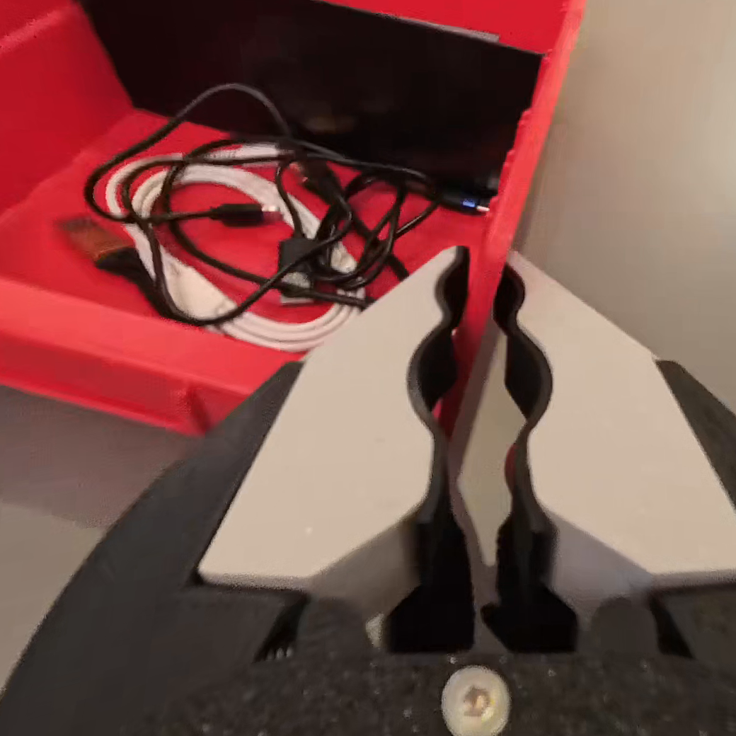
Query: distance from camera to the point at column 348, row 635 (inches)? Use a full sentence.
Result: From where the picture was taken, the point at column 348, row 635 is about 2.5 in away.
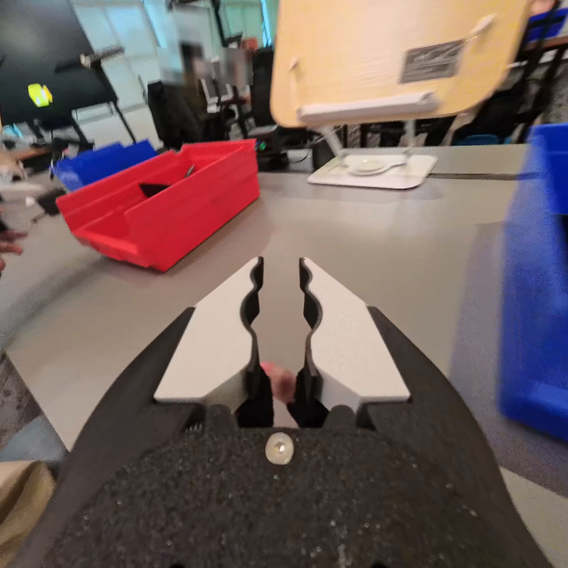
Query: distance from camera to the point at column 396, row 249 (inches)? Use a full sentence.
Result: From where the picture was taken, the point at column 396, row 249 is about 12.0 in away.
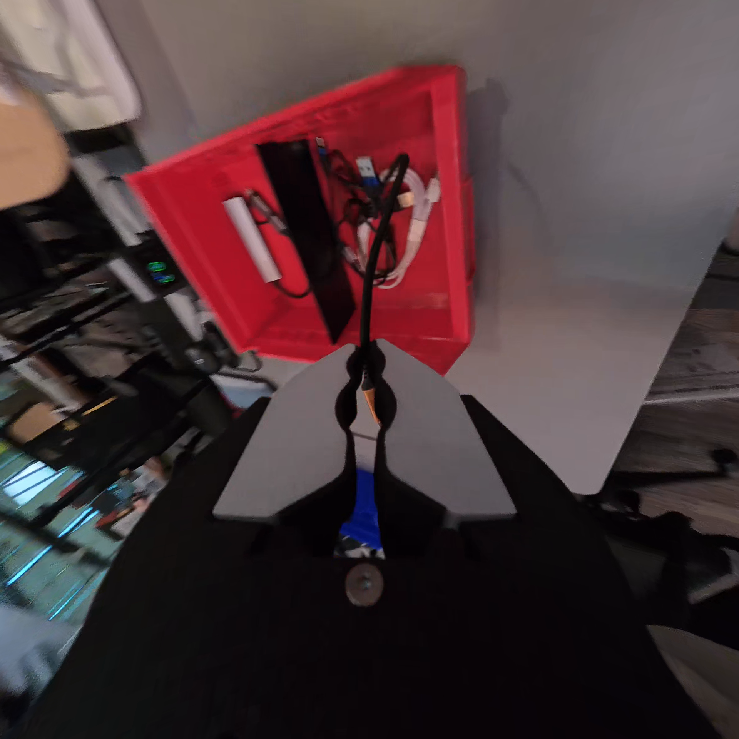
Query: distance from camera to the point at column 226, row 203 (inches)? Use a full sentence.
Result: From where the picture was taken, the point at column 226, row 203 is about 14.3 in away.
